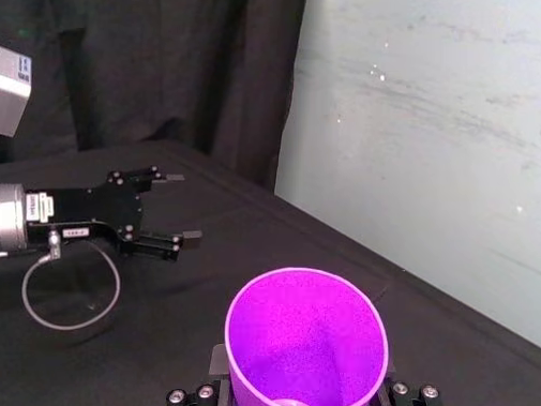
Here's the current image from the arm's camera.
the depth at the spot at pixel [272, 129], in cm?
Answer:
89.8 centimeters.
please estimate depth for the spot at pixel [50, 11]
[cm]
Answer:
69.4 centimeters.
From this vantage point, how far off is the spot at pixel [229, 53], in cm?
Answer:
88.0 centimeters.
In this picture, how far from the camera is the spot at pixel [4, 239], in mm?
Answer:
340 millimeters.
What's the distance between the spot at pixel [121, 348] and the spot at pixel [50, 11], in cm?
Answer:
57.9 centimeters.
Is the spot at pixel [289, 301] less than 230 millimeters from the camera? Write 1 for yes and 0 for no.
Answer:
1
